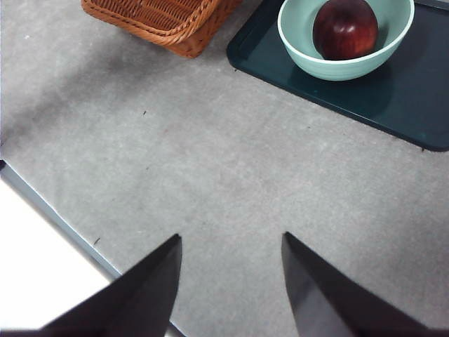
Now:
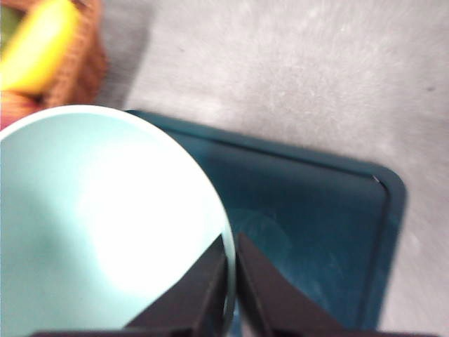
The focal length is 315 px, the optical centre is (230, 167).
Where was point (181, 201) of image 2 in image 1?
out of view
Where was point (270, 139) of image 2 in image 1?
out of view
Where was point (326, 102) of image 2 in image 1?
out of view
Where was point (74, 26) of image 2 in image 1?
out of view
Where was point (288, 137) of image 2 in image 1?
out of view
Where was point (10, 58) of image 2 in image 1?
out of view
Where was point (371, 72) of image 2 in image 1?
out of view
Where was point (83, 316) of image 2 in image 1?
out of view
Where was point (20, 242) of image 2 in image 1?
out of view
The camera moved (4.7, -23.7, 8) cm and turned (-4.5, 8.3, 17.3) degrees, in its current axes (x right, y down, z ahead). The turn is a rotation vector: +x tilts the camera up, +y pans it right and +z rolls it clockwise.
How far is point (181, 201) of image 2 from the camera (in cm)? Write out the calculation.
Same point in image 1: out of view, so can't triangulate
Depth by eye ≈ 15.1 cm
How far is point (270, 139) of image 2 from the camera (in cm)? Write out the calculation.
Same point in image 1: out of view, so can't triangulate
Depth by eye ≈ 27.5 cm
